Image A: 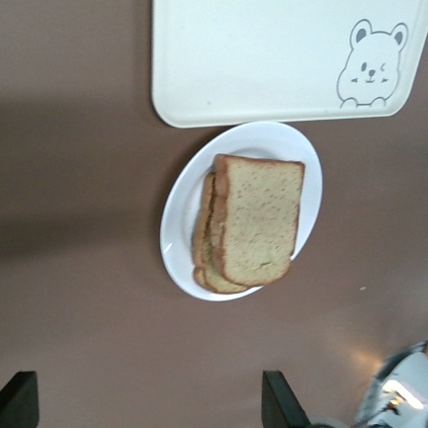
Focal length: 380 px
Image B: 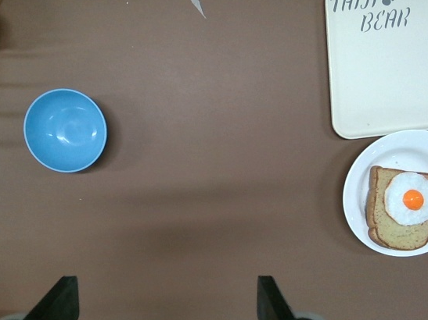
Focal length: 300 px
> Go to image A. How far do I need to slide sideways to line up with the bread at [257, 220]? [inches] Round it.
4 inches to the right
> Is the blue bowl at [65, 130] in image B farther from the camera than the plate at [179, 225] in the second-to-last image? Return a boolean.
true
